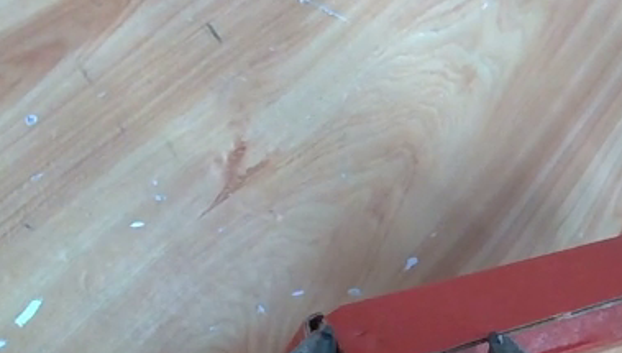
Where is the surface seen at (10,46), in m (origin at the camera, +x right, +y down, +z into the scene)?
(-0.083, -0.035, 0.219)

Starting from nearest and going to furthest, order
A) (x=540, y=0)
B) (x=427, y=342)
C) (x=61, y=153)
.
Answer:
(x=427, y=342)
(x=61, y=153)
(x=540, y=0)

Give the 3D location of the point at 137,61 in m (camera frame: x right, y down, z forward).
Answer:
(-0.052, -0.034, 0.234)

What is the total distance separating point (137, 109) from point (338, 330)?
113 millimetres

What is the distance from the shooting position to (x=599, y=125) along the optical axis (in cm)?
32.0

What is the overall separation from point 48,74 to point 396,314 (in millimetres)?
130

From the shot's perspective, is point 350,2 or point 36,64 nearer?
point 36,64

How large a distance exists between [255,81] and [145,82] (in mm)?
36

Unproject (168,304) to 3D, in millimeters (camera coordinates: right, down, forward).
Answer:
(-42, 39, 217)

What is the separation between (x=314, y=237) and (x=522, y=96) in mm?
121

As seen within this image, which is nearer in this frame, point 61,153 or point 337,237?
point 61,153

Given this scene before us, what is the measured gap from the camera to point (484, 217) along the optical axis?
0.908 ft

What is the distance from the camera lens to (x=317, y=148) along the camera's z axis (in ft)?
0.829

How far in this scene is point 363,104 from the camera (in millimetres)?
266

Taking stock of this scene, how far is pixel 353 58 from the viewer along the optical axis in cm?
26.9

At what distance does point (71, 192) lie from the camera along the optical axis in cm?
21.4

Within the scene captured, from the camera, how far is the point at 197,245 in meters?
0.226

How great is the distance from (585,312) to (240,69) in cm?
14.4

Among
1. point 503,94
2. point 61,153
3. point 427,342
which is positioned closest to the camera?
point 427,342

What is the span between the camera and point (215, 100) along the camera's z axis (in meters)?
0.241

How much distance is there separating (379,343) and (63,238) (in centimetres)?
10.8

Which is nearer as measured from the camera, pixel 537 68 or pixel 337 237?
pixel 337 237

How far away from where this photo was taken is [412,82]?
0.278m
